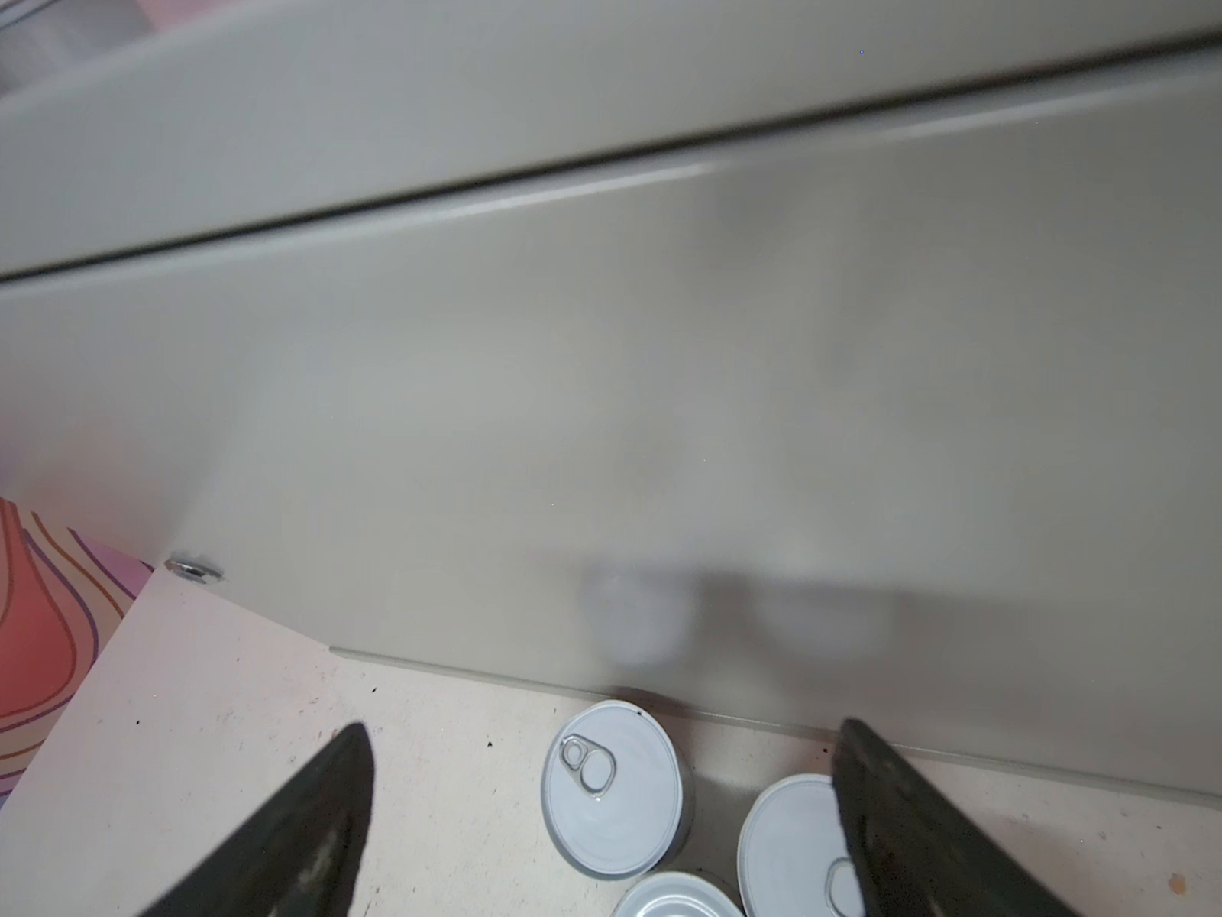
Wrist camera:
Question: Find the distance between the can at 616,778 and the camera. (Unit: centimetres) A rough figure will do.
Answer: About 27 centimetres

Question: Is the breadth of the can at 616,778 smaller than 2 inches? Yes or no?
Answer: No

